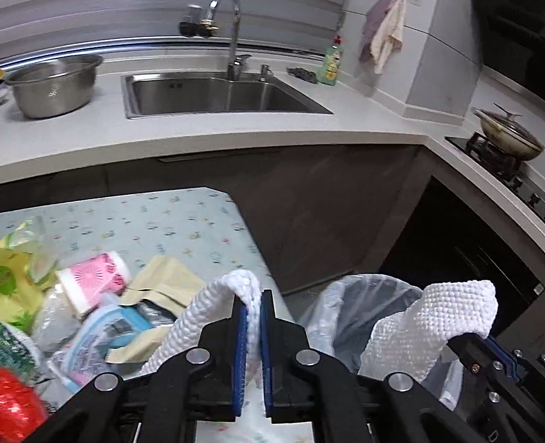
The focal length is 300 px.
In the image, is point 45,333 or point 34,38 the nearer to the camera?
point 45,333

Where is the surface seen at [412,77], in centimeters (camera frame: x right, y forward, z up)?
(53.5, 94.3, 53.5)

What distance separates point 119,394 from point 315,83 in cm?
123.3

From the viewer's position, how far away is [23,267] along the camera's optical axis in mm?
247

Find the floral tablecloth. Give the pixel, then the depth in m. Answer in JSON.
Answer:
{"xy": [165, 221], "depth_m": 0.458}

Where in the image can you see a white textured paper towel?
(199, 318)

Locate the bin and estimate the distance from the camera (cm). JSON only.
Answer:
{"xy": [349, 308], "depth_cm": 45.8}

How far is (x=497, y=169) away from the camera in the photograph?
901mm

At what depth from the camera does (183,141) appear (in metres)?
0.56

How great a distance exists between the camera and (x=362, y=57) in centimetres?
107.1

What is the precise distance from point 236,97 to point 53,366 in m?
1.00

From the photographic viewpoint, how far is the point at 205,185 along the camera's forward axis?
67.0cm

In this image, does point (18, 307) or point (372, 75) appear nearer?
point (18, 307)

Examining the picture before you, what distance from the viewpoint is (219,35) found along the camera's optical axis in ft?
3.26

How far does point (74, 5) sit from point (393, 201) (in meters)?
1.42

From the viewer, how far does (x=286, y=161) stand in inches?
29.17

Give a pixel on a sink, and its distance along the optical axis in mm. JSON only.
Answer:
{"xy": [223, 94], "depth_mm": 1008}

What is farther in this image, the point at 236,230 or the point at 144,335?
the point at 236,230

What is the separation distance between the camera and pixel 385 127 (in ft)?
2.82

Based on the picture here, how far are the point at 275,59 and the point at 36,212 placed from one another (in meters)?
1.07

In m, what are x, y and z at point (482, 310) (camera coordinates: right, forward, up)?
(0.126, 0.141, -0.053)
